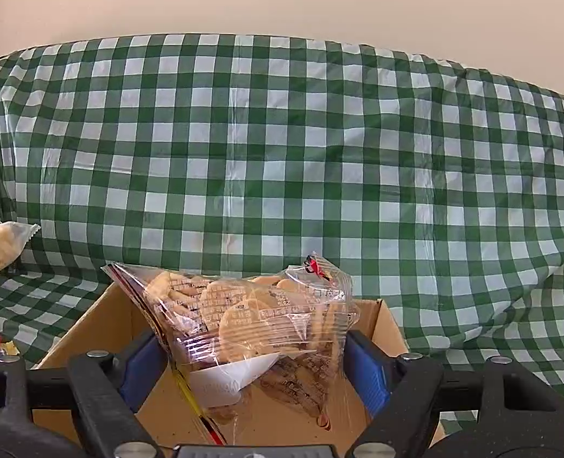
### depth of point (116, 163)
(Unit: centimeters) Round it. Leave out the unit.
60

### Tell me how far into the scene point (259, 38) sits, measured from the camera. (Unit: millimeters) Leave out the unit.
638

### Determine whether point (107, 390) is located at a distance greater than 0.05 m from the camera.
Yes

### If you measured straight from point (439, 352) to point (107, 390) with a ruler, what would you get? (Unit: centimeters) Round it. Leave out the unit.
54

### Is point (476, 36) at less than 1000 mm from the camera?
Yes

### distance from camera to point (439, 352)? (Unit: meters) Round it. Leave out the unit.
0.53

